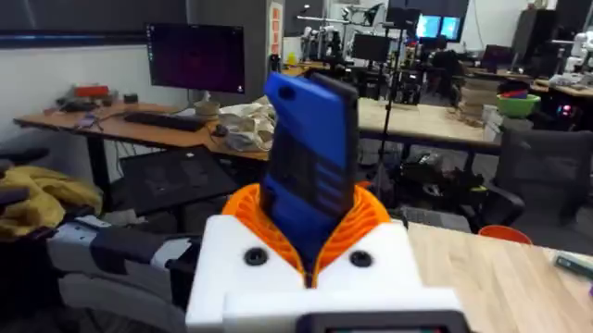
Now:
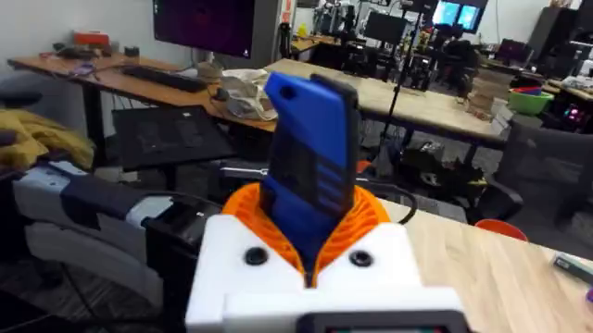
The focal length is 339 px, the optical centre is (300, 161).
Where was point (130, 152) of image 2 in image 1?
[140, 197]
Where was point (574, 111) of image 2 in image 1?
[567, 107]
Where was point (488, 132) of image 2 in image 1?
[482, 139]
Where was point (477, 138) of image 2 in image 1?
[472, 145]
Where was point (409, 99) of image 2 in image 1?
[401, 114]
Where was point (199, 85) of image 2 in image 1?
[198, 124]
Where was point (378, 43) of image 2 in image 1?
[366, 62]
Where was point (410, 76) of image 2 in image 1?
[401, 91]
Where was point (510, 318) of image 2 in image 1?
[518, 321]
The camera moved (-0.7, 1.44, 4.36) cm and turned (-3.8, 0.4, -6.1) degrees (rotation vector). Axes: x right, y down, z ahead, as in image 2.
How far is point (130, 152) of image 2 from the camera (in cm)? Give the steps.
In image 1: (140, 197)
Lens distortion: small
With the camera's turn undone = (140, 197) rotated by (3.8, -0.4, 6.1) degrees = (136, 157)
Disparity in x = 136 - 130 = 6 px, too small to triangulate
Depth ~ 80.3 cm
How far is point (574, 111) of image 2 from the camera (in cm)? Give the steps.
In image 1: (567, 107)
Lens distortion: small
With the camera's turn undone = (567, 107) rotated by (3.8, -0.4, 6.1) degrees = (571, 113)
Disparity in x = 571 - 574 = -3 px, too small to triangulate
Depth ~ 371.2 cm
